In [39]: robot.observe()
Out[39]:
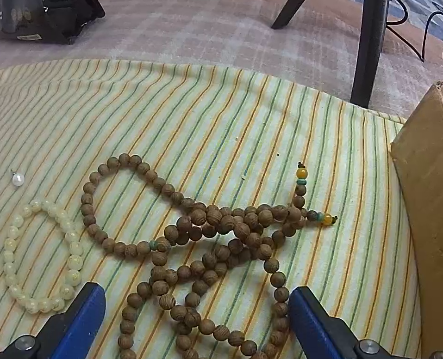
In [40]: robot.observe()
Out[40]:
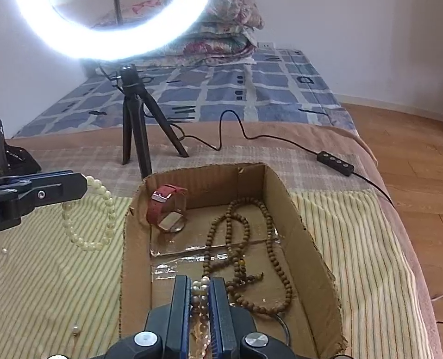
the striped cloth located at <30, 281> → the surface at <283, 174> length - 411 millimetres
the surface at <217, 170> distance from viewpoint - 372 millimetres
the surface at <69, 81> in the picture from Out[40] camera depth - 1046 millimetres
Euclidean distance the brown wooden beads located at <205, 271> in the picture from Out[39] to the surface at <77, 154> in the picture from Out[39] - 106 millimetres
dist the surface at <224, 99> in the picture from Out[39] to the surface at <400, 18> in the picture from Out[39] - 422 millimetres
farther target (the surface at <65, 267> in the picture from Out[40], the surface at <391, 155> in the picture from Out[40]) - The surface at <391, 155> in the picture from Out[40]
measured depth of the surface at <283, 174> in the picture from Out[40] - 460 millimetres
